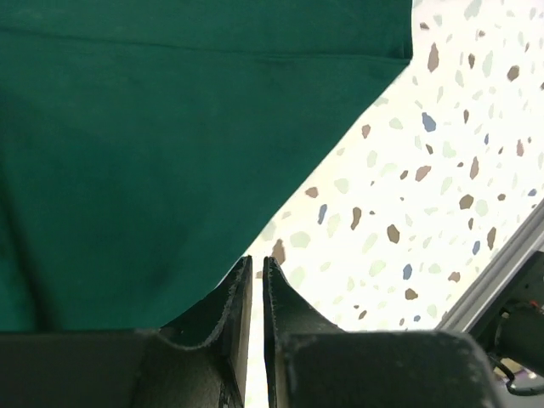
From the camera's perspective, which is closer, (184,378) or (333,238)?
(184,378)

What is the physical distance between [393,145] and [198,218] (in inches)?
6.78

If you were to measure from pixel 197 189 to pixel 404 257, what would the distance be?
8.05 inches

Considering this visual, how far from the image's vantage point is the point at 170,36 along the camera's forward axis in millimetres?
189

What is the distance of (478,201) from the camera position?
13.47 inches

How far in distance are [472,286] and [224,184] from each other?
311 mm

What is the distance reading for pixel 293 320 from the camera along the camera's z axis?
79 millimetres

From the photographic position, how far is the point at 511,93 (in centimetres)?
33.3

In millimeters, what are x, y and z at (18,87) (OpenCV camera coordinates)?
(-128, -59, 162)

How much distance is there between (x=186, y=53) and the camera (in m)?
0.194

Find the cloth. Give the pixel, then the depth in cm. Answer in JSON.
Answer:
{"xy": [154, 153], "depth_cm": 19.4}

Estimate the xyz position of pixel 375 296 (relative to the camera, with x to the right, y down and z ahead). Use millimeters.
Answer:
(89, 82, 302)

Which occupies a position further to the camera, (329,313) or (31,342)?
(329,313)

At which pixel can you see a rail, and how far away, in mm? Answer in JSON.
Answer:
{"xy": [501, 272], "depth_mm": 387}

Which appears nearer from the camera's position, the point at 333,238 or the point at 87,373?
the point at 87,373

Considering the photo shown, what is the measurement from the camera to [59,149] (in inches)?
6.80

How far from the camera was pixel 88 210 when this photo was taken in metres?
0.178

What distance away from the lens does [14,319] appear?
17.1cm

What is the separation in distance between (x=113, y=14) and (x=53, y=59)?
39 mm
